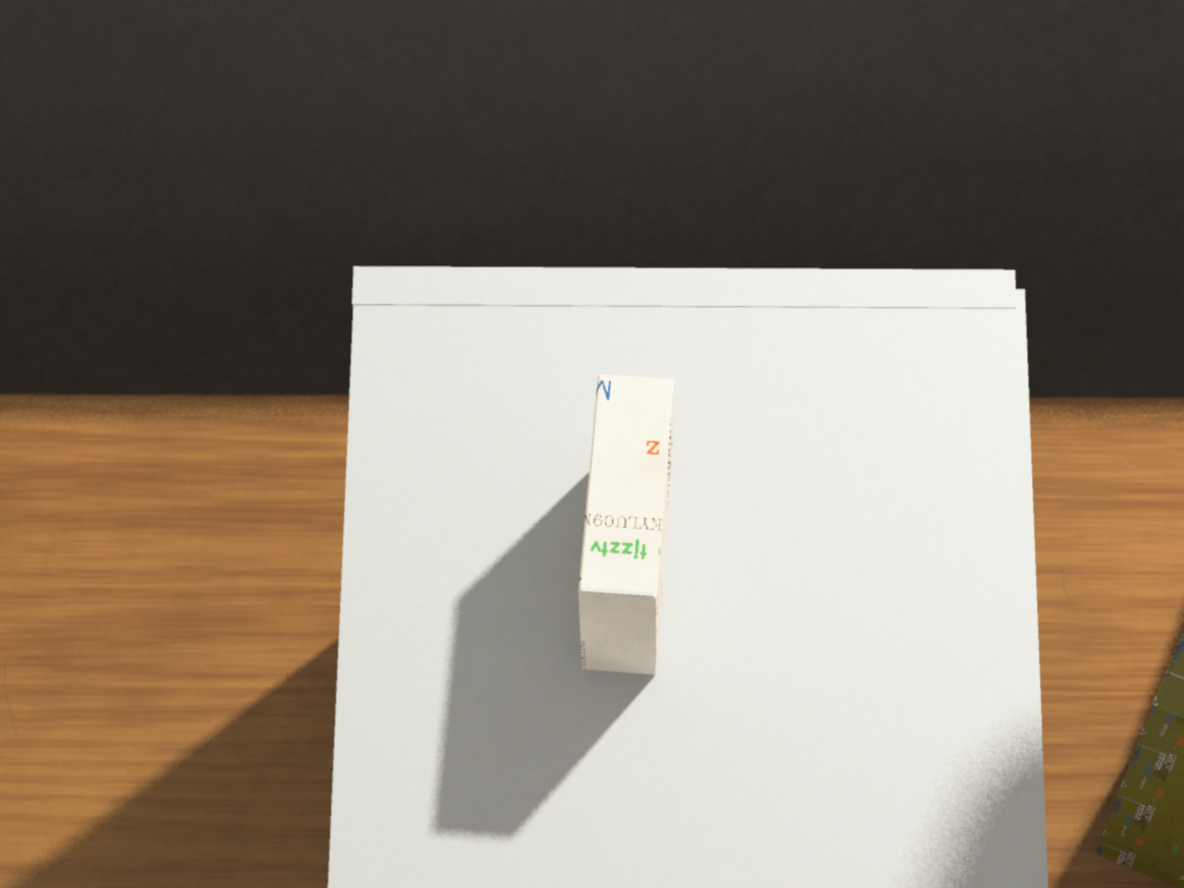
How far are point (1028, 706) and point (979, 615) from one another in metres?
0.039

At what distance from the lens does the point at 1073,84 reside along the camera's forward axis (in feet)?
5.521

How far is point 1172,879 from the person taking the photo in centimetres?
161.3

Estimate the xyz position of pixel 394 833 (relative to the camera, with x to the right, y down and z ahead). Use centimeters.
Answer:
(-7.1, 13.9, 128.8)

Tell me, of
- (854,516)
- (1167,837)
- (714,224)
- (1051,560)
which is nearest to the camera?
(854,516)

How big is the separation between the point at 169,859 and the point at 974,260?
20.74 inches

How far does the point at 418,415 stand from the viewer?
1.353 metres

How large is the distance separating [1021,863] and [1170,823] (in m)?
0.289

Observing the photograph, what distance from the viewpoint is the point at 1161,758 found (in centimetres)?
149.0

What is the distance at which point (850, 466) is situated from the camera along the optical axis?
1.343 meters

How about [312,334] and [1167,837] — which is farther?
[312,334]

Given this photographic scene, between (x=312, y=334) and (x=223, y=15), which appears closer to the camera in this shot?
(x=223, y=15)

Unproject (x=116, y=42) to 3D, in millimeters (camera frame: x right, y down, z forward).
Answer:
(-218, -184, 1656)

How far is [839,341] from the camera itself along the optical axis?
1.363 m

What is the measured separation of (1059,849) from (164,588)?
1.411 ft

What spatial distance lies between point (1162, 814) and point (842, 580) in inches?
11.45

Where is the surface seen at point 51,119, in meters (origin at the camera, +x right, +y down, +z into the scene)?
(-0.258, -0.155, 1.724)

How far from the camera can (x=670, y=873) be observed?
1280 millimetres

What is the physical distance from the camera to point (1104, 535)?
1689 millimetres

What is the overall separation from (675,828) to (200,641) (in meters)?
0.443

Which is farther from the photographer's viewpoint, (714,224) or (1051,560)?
(714,224)

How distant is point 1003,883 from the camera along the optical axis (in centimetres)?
127.7

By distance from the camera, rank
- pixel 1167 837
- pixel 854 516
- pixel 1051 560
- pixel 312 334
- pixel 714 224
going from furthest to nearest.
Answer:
pixel 312 334 → pixel 714 224 → pixel 1051 560 → pixel 1167 837 → pixel 854 516
